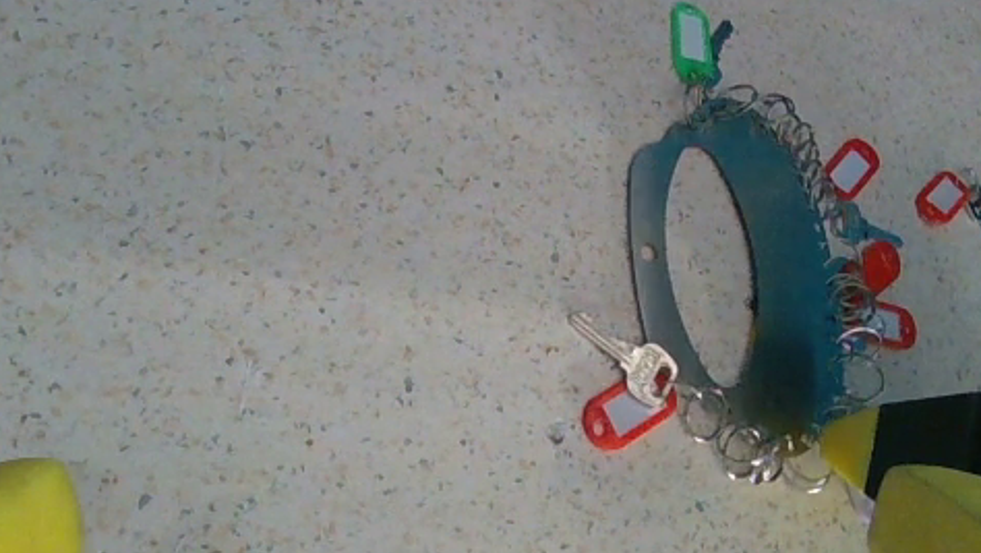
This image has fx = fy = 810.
Say whether the red tag located at [628, 413] is less than 0.4 m from the pincer tips.
=> yes
Find the left/right offset of the green tag located at [692, 44] relative to the tips of the gripper.
=> right: 0.111 m
What forward distance along the gripper's pointing direction separates the fingertips from the green tag located at [692, 44]?
=> 0.340 m
